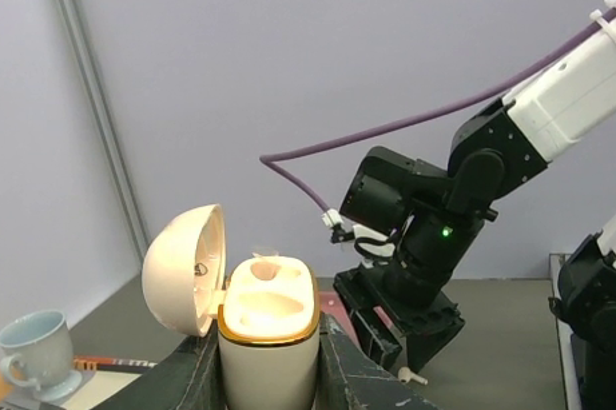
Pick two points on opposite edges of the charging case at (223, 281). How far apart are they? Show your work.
Real size: about 5.2 cm
Edges: (175, 219), (313, 398)
Apparent size = sqrt((313 - 175)^2 + (398 - 219)^2) = 226 px
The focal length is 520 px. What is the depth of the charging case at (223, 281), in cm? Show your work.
Depth = focal length * real size / apparent size = 520 * 5.2 / 226 = 12.0 cm
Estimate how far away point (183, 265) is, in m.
0.111
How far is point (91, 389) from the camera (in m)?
0.673
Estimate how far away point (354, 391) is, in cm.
9.0
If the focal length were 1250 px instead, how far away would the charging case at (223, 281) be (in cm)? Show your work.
Depth = focal length * real size / apparent size = 1250 * 5.2 / 226 = 28.8 cm
